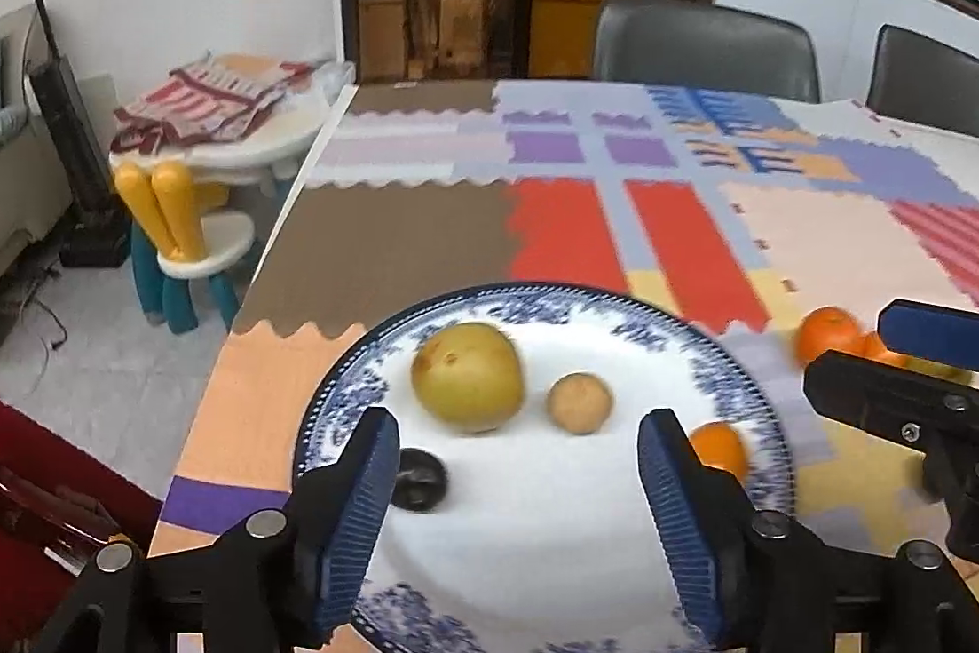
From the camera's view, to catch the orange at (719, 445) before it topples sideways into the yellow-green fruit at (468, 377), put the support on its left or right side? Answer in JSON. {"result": "left"}
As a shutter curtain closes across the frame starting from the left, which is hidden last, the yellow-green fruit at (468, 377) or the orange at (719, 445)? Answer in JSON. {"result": "the orange"}
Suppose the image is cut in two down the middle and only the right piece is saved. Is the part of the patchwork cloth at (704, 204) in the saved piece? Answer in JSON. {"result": "yes"}
